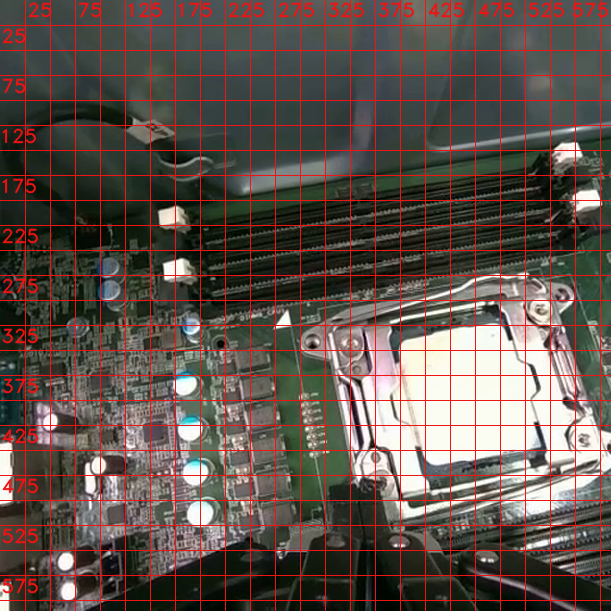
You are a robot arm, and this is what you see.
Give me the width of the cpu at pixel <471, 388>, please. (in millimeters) 45 millimetres
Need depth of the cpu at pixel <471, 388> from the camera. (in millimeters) 168 millimetres
